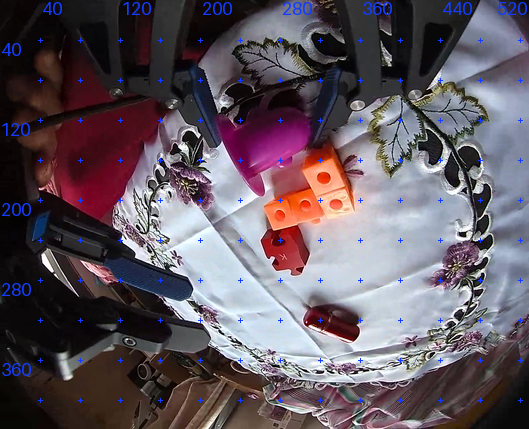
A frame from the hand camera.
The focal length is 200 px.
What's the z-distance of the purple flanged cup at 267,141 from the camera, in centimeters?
10.5

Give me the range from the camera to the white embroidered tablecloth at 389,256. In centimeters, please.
14.2

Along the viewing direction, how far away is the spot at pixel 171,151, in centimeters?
18.2

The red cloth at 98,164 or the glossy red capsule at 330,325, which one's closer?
red cloth

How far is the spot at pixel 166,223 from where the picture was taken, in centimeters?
24.6

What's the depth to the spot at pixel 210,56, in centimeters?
12.9

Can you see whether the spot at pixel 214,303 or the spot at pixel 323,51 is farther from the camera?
spot at pixel 214,303

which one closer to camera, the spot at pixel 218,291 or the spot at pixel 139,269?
spot at pixel 139,269

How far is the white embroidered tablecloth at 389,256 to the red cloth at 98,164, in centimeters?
27.4

